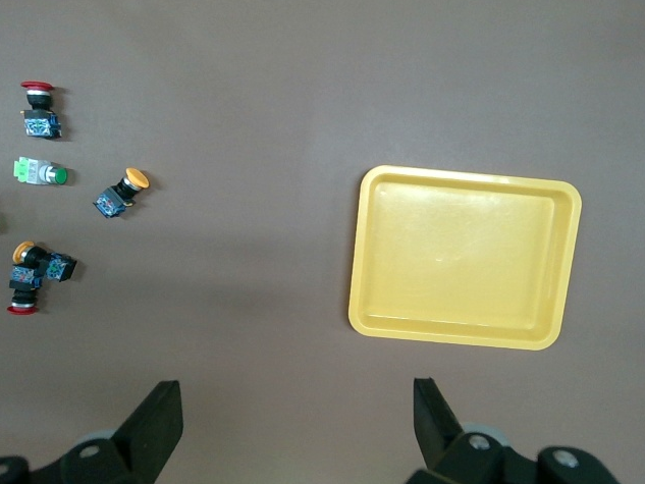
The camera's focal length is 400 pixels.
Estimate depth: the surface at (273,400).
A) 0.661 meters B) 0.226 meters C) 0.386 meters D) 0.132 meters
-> A
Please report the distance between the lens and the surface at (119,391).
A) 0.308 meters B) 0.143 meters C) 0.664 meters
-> C
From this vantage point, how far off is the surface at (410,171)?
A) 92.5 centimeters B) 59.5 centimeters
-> B
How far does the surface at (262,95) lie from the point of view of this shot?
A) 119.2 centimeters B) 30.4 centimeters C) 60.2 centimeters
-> C
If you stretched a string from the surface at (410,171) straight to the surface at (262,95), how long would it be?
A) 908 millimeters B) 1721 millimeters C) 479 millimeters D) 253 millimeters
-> D
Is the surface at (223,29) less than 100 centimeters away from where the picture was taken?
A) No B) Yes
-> B
